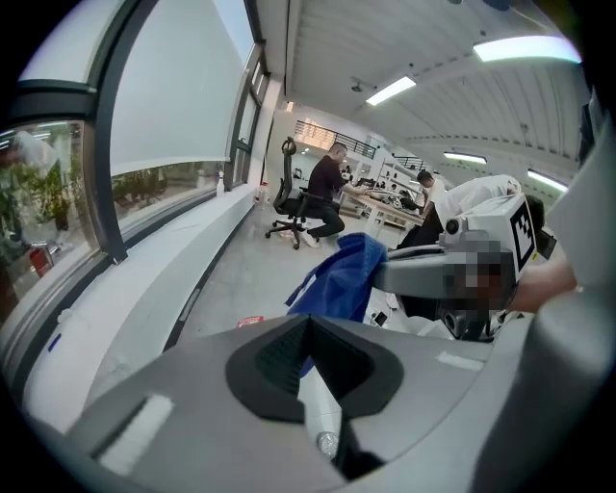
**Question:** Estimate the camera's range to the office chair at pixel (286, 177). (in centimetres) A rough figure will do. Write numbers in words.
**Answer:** one hundred forty-eight centimetres

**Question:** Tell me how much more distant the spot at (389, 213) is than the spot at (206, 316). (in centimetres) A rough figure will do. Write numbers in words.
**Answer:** sixty-four centimetres

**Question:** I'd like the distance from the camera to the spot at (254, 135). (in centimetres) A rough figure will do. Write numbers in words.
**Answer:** two hundred twenty-one centimetres

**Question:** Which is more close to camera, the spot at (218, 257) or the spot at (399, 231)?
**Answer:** the spot at (218, 257)

